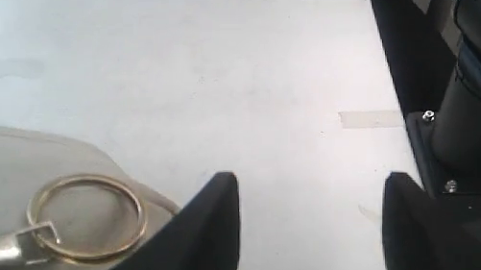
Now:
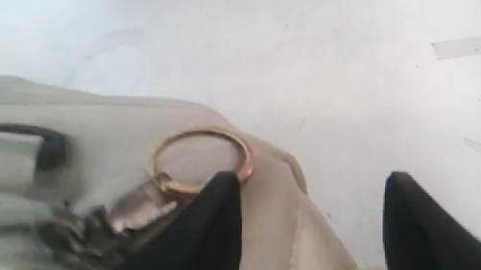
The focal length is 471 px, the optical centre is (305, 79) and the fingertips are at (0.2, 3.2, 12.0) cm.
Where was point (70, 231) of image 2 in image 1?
out of view
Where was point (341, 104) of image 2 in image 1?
[245, 161]
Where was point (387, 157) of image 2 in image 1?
[283, 217]
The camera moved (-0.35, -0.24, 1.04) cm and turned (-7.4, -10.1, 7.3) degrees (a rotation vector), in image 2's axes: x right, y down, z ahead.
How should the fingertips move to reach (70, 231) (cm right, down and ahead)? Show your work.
Same point in image 1: out of view, so can't triangulate
Depth by eye ≈ 13.8 cm
Right of the camera = (x - centre x) * depth / focal length = (70 - 305) * 13.8 / 471 = -6.9 cm
Down from the camera = (y - centre y) * depth / focal length = (231 - 79) * 13.8 / 471 = 4.5 cm
Offset = (right, down, depth) - fingertips = (-6.9, 4.5, 13.8) - (0.2, 3.2, 12.0) = (-7.1, 1.3, 1.8) cm
Would closing now pinch that exact spot? no
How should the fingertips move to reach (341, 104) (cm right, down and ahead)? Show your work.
Same point in image 1: (245, 161)
Lens distortion: small
Corrected for the turn = (245, 161) rotated by (7.4, 10.1, -7.3) degrees = (335, 101)
Shift in x = 335 - 341 = -6 px, too small to triangulate
Depth by eye ≈ 38.4 cm
Right of the camera = (x - centre x) * depth / focal length = (341 - 305) * 38.4 / 471 = 2.9 cm
Down from the camera = (y - centre y) * depth / focal length = (104 - 79) * 38.4 / 471 = 2.0 cm
Offset = (right, down, depth) - fingertips = (2.9, 2.0, 38.4) - (0.2, 3.2, 12.0) = (2.7, -1.2, 26.4) cm
Would closing now pinch that exact spot? no
